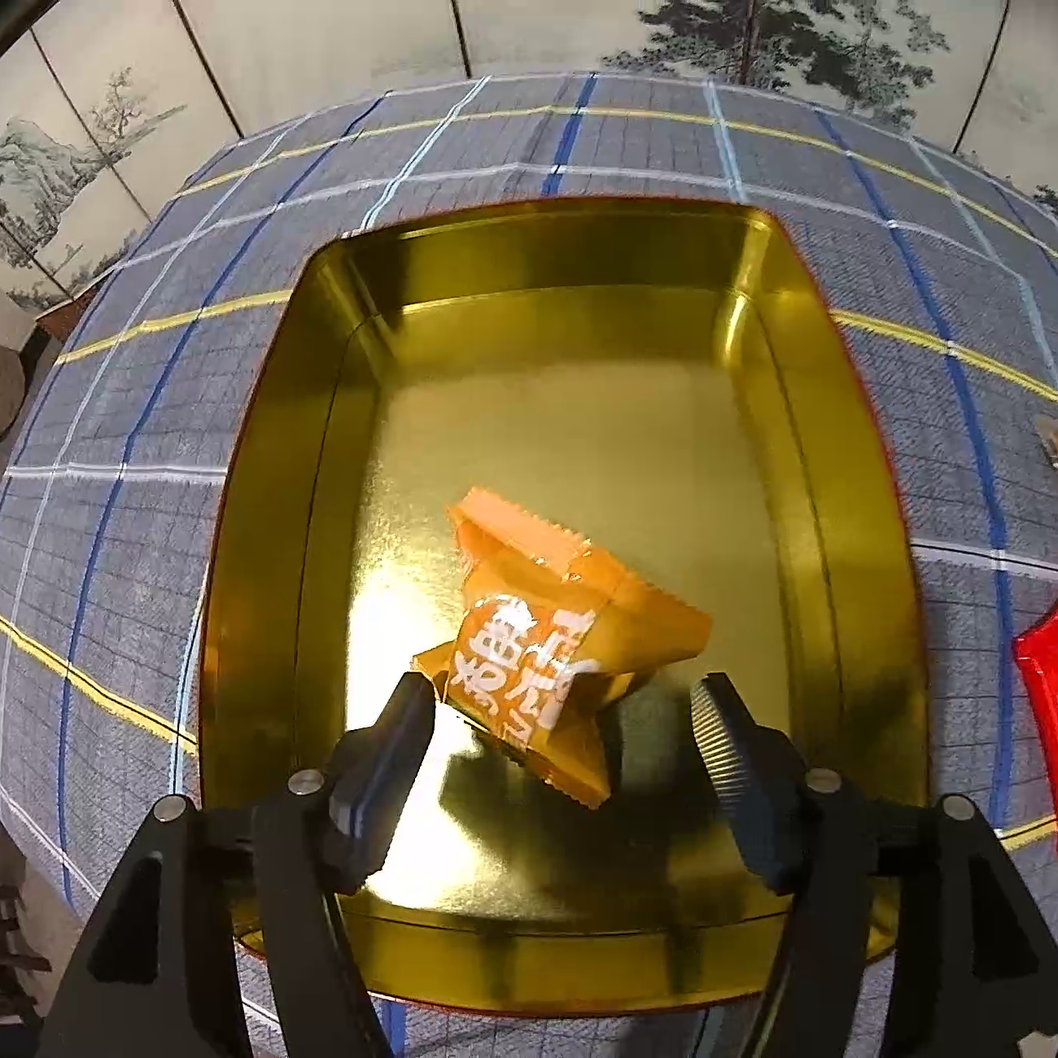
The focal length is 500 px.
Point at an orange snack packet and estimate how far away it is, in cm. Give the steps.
Pixel: (555, 608)
Edge pixels: (481, 729), (597, 547)
Size in the image = sqrt((597 - 481)^2 + (729 - 547)^2) = 216 px
Real size: about 4.9 cm
Depth = focal length * real size / size in the image = 500 * 4.9 / 216 = 11.3 cm
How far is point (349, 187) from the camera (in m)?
0.250
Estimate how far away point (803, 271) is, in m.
0.130
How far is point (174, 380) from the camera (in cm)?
20.4
